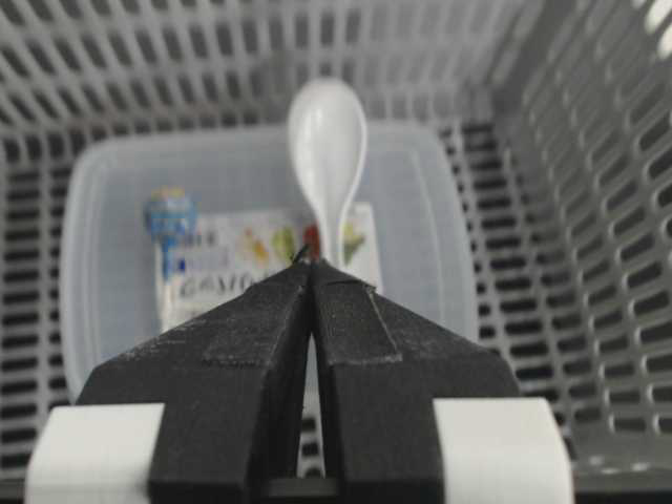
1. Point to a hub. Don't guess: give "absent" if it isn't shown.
absent
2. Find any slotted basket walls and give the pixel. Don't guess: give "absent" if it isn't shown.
(599, 210)
